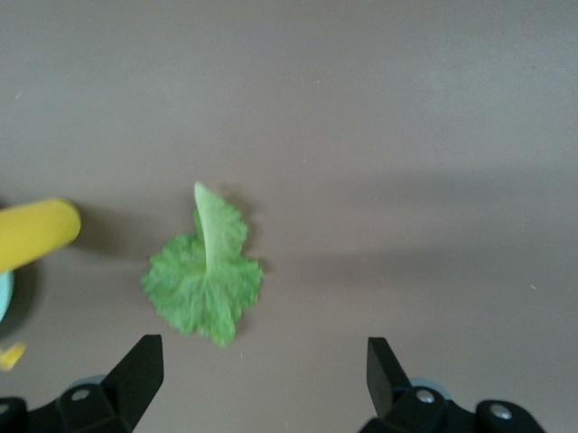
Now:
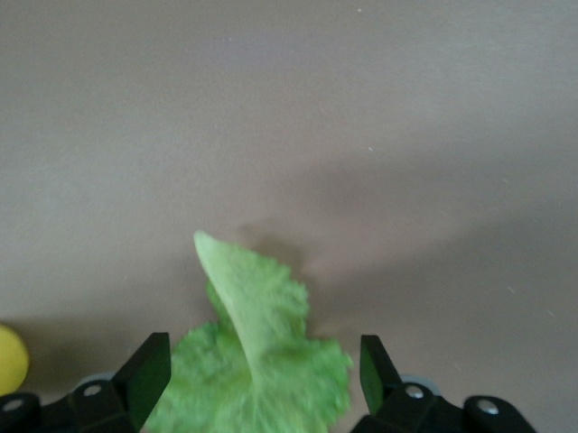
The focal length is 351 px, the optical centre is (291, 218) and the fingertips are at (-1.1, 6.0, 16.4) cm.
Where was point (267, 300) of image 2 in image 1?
[224, 227]
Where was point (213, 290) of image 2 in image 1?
[197, 214]
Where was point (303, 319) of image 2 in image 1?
[241, 244]
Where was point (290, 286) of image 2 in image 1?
[239, 224]
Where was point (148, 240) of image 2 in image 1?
[167, 177]
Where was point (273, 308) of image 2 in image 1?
[226, 232]
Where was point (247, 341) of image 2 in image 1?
[208, 247]
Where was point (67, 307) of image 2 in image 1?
[110, 202]
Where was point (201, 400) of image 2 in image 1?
[175, 274]
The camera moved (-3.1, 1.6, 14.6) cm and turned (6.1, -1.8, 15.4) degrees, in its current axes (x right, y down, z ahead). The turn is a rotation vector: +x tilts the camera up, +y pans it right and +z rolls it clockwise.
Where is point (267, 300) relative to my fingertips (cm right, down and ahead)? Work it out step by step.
In image 1: (224, 227)
Lens distortion: small
With the camera's turn undone = (224, 227) rotated by (-6.1, 1.8, -15.4) degrees = (244, 280)
Parallax in x = 244 - 267 = -23 px
Pixels from centre = 244 - 291 = -47 px
Depth = (focal length * move right - pixels from centre * move ahead) / parallax = (351 * (-3.1) - (-47) * 14.6) / (-23) = (-1088.1 - (-686.2)) / (-23) = -401.9 / (-23) = 17.5 cm
Right of the camera = (x - centre x) * depth / focal length = (267 - 291) * 17.5 / 351 = -1.2 cm
Down from the camera = (y - centre y) * depth / focal length = (300 - 218) * 17.5 / 351 = 4.1 cm
From the fingertips = (right, down, depth) - fingertips = (-1.2, 4.1, 17.5) - (-1.1, 6.0, 16.4) = (-0.1, -1.9, 1.1) cm
Between the fingers? maybe
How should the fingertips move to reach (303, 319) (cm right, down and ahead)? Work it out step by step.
In image 1: (241, 244)
Lens distortion: small
With the camera's turn undone = (241, 244) rotated by (-6.1, 1.8, -15.4) degrees = (265, 293)
Parallax in x = 265 - 303 = -38 px
Pixels from centre = 265 - 291 = -26 px
Depth = (focal length * move right - pixels from centre * move ahead) / parallax = (351 * (-3.1) - (-26) * 14.6) / (-38) = (-1088.1 - (-379.6)) / (-38) = -708.5 / (-38) = 18.6 cm
Right of the camera = (x - centre x) * depth / focal length = (303 - 291) * 18.6 / 351 = 0.6 cm
Down from the camera = (y - centre y) * depth / focal length = (319 - 218) * 18.6 / 351 = 5.4 cm
From the fingertips = (right, down, depth) - fingertips = (0.6, 5.4, 18.6) - (-1.1, 6.0, 16.4) = (1.7, -0.6, 2.2) cm
Between the fingers? no
